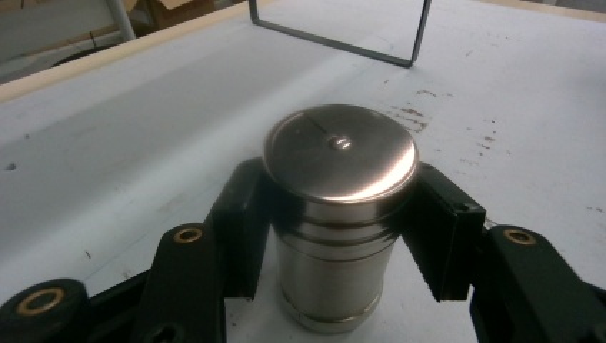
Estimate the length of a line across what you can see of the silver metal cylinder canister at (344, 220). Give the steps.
Real span ≈ 3.3 cm
Opposite edges: (275, 202), (397, 234)
Span in the image = √((397 - 275)² + (234 - 202)²) = 126 px
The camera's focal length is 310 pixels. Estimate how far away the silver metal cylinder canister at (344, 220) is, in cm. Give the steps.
Distance = focal length × real span / span in the image = 310 × 3.3 / 126 = 8.1 cm
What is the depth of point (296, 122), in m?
0.09
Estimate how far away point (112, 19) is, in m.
1.44
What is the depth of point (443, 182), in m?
0.08
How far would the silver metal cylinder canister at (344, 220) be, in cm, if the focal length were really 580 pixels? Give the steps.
Distance = focal length × real span / span in the image = 580 × 3.3 / 126 = 15.2 cm
